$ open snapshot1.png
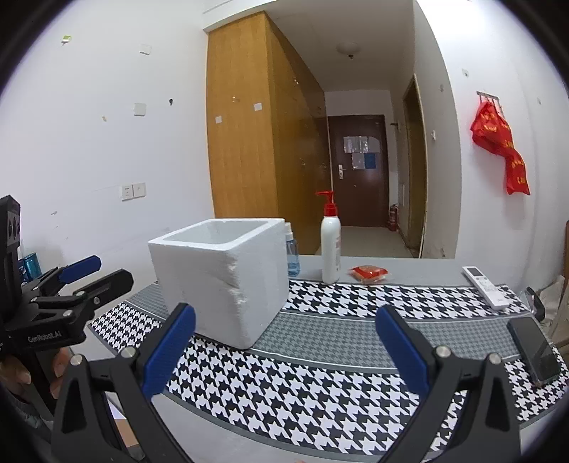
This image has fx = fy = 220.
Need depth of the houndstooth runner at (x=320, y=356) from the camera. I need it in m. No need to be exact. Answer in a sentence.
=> The camera is 0.3 metres from the houndstooth runner at (x=320, y=356).
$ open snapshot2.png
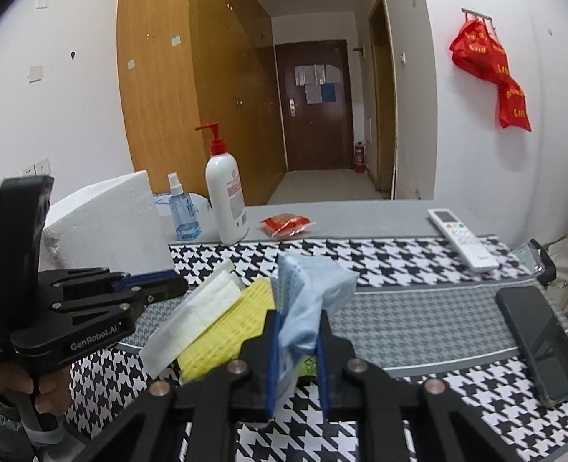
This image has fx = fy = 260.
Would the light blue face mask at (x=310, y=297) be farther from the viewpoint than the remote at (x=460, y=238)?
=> No
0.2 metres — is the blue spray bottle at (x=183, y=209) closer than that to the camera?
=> No
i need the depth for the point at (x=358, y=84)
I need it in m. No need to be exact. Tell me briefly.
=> Somewhere near 3.2 metres.
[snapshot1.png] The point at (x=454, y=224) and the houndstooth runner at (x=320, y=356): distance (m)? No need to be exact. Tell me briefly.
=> 1.4 metres
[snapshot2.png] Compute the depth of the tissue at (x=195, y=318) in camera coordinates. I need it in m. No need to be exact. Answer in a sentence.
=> That's 0.2 metres.
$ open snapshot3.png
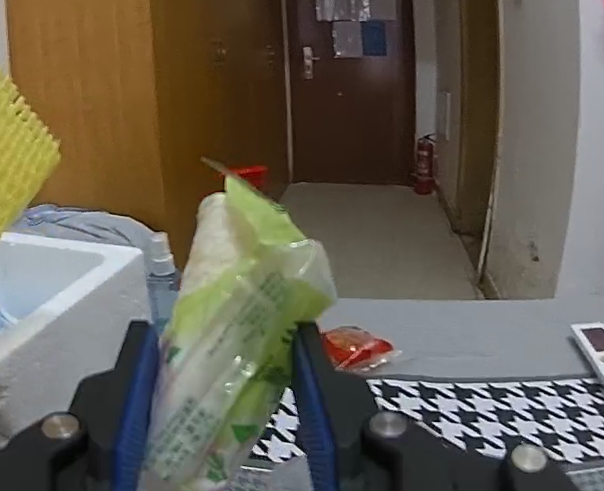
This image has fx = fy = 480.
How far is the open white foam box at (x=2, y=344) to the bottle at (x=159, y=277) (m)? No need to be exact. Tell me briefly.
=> Roughly 0.3 metres in a straight line.
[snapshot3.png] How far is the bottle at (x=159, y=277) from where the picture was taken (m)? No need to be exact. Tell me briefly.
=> Roughly 0.5 metres.
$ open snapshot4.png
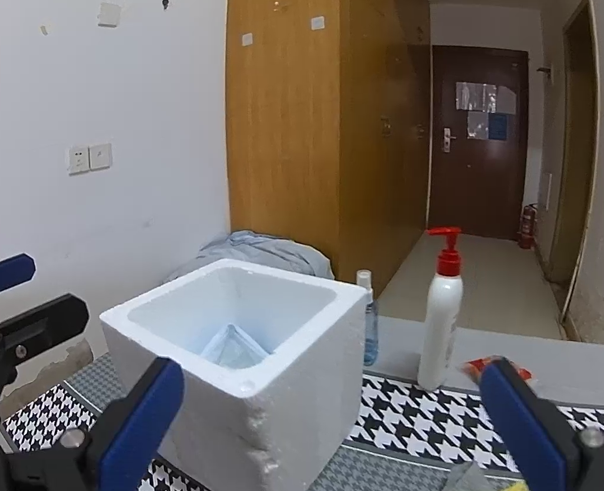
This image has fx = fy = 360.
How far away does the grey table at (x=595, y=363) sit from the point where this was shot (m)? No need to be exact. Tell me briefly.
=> 0.4 metres or so.
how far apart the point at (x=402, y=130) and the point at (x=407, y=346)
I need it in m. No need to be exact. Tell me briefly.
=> Roughly 2.2 metres.
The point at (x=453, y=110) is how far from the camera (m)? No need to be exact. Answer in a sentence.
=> Its depth is about 3.3 metres.
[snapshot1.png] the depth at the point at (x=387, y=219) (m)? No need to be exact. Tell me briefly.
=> Approximately 3.7 metres.
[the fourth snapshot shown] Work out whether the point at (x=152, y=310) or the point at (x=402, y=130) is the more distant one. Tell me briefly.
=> Looks like the point at (x=402, y=130).
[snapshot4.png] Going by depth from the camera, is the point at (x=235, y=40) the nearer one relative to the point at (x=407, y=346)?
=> No
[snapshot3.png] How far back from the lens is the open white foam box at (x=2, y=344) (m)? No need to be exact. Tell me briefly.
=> Depth: 0.2 metres.
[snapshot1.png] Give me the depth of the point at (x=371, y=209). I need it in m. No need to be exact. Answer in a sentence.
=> I'd estimate 3.7 metres.
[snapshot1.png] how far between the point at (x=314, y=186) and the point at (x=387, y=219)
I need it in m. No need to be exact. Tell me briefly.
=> Roughly 1.8 metres.
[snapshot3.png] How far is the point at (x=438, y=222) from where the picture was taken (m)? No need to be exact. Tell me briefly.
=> Approximately 3.1 metres.
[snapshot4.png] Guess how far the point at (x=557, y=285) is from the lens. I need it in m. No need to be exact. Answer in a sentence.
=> The camera is 2.3 metres from the point at (x=557, y=285).
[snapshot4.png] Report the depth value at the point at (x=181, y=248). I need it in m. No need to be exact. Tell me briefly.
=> 1.5 metres, roughly.
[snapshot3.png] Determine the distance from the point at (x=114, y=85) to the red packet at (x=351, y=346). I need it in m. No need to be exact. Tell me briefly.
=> 1.3 metres
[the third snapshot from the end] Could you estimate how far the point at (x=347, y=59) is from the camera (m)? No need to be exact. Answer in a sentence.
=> It's 3.0 metres away.
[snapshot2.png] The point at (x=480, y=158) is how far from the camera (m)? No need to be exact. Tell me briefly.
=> Looks like 1.0 metres.
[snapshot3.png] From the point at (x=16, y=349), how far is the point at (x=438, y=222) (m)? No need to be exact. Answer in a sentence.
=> The distance is about 3.1 metres.
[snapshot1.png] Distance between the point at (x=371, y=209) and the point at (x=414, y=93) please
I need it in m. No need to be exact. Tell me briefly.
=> roughly 2.3 metres
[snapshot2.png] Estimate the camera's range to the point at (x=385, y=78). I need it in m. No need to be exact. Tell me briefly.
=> About 2.1 metres.
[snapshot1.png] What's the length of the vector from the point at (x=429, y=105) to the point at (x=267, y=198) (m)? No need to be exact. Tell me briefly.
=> Around 1.6 metres, point to point.
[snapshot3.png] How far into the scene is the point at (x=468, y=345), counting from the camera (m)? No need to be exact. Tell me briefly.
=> About 0.5 metres from the camera.
